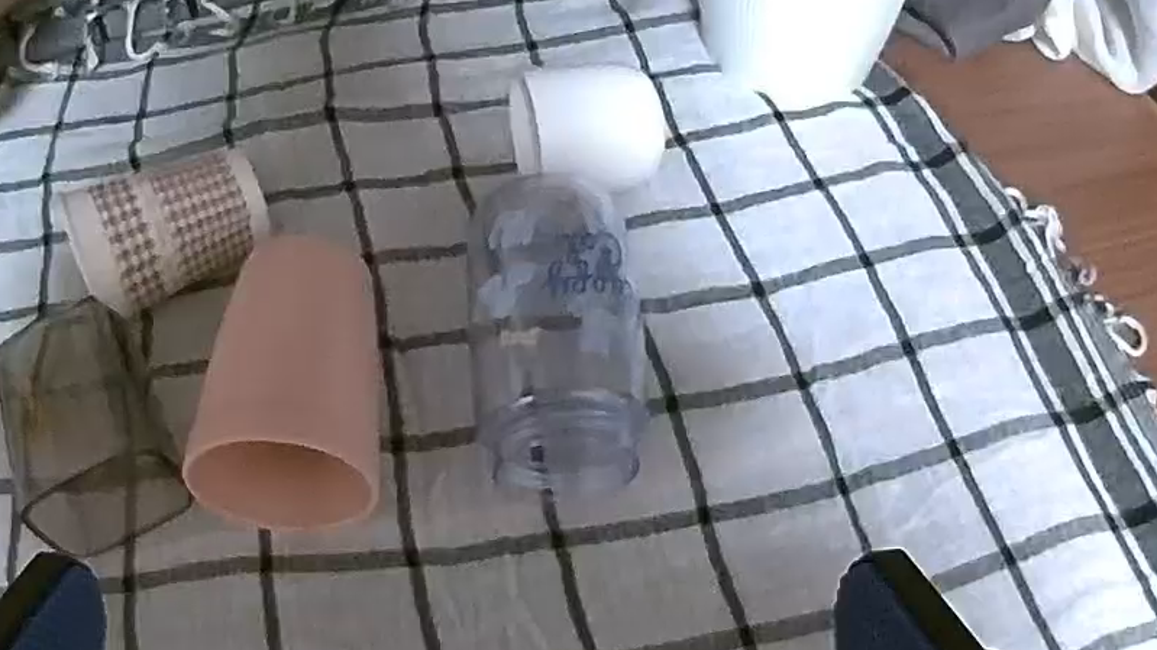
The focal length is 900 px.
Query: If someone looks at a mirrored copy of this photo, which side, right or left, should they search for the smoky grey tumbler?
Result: right
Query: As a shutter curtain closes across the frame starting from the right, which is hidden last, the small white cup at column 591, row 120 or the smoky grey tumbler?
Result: the smoky grey tumbler
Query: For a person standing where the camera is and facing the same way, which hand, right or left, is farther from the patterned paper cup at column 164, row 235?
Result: right
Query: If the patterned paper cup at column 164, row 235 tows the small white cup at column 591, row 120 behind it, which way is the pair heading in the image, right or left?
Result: left
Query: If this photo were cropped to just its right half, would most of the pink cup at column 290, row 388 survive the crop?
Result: no
